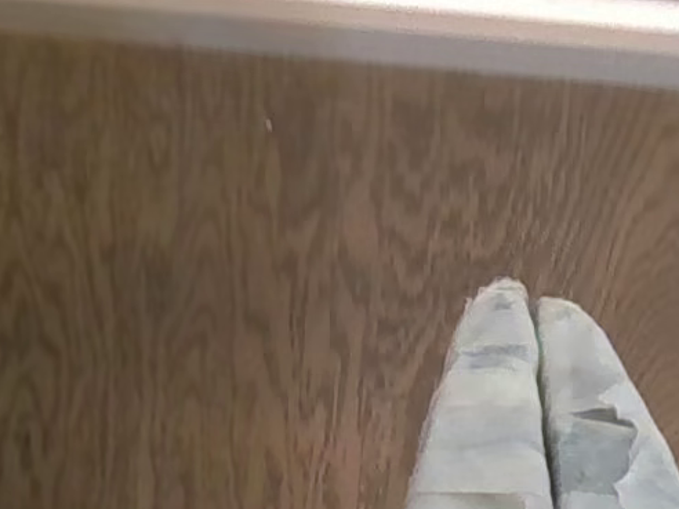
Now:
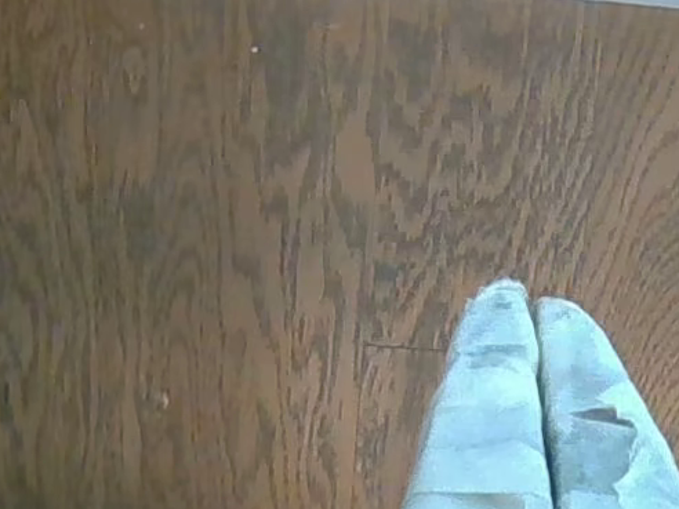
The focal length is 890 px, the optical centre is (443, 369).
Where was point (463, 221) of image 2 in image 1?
[460, 279]
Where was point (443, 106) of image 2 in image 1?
[442, 175]
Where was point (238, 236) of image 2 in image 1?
[250, 294]
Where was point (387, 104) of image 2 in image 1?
[389, 173]
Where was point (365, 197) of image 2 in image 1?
[368, 258]
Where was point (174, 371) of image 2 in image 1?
[187, 420]
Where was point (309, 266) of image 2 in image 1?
[316, 322]
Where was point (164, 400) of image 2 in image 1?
[177, 448]
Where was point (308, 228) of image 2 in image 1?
[316, 286]
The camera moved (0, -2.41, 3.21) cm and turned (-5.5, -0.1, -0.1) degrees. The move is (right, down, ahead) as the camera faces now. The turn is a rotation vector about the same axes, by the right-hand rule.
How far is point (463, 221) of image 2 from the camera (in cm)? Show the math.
In image 1: (460, 279)
Lens distortion: small
Corrected for the turn = (460, 279) rotated by (5.5, 0.1, 0.1) degrees = (462, 192)
Shift in y = 192 - 221 = -29 px
Pixels from centre = 192 - 369 = -177 px
Depth = (focal length * move down - pixels from centre * move ahead) / shift = (890 * (-2.41) - (-177) * 3.21) / (-29) = (-2144.9 - (-568.17)) / (-29) = -1576.73 / (-29) = 54.4 cm
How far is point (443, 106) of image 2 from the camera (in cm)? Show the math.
In image 1: (442, 175)
Lens distortion: small
Corrected for the turn = (442, 175) rotated by (5.5, 0.1, 0.1) degrees = (444, 83)
Shift in y = 83 - 106 = -23 px
Pixels from centre = 83 - 369 = -286 px
Depth = (focal length * move down - pixels from centre * move ahead) / shift = (890 * (-2.41) - (-286) * 3.21) / (-23) = (-2144.9 - (-918.06)) / (-23) = -1226.84 / (-23) = 53.3 cm
